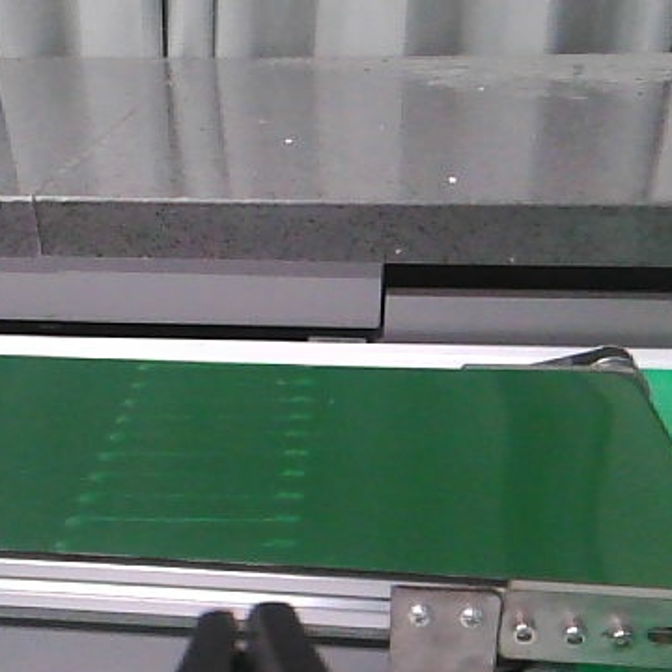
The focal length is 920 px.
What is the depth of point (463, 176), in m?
0.598
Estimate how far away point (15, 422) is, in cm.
37.9
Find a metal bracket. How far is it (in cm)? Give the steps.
Pixel: (441, 626)
Endpoints: (390, 667), (493, 670)
Apparent span = sqrt((493 - 390)^2 + (670 - 667)^2) = 103 px
Real span ≈ 3.2 cm
Distance from the camera = focal length * real span / apparent span = 920 * 3.2 / 103 = 28.6 cm
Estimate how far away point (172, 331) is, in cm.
62.4
